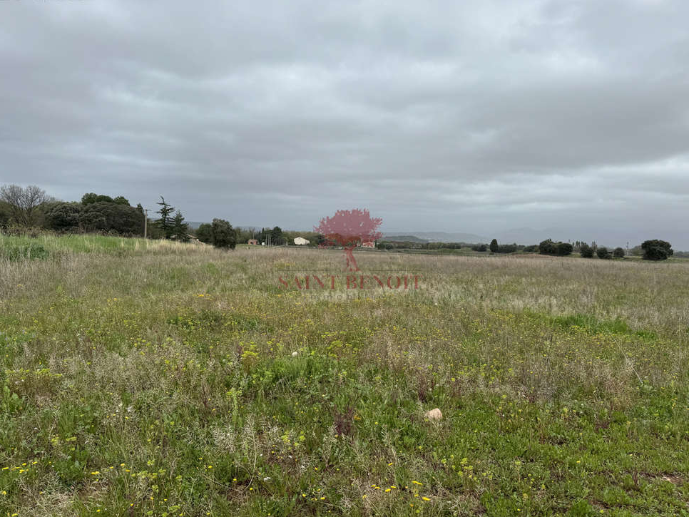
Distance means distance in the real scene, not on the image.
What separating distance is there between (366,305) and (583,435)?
6.72 metres

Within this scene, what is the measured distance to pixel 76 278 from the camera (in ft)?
42.4

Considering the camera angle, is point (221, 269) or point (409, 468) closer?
point (409, 468)

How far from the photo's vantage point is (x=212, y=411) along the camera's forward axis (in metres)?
4.41

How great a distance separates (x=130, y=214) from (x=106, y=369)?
5898 cm

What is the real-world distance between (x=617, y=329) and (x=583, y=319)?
77 centimetres

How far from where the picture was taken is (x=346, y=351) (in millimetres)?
6445

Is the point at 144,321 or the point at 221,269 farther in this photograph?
the point at 221,269

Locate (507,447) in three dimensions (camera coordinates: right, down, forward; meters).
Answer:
(1.86, 2.15, 3.84)

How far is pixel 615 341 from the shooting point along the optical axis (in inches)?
302

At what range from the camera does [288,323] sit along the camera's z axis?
329 inches

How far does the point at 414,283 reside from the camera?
53.9 ft

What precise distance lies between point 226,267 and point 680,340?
17980 millimetres

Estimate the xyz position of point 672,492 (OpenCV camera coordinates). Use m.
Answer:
(3.14, 2.24, 3.20)

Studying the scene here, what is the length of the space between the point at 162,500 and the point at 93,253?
824 inches

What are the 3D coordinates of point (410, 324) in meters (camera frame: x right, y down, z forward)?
(1.66, 1.66, 8.51)

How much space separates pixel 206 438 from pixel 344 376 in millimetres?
2174

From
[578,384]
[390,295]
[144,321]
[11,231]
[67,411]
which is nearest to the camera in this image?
[67,411]

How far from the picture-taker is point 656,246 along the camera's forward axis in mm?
45472

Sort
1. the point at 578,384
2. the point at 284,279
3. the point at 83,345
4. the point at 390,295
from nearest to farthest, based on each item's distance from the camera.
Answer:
1. the point at 578,384
2. the point at 83,345
3. the point at 390,295
4. the point at 284,279

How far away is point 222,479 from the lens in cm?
335

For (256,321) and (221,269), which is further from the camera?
(221,269)

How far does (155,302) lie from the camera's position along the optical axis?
10.1m
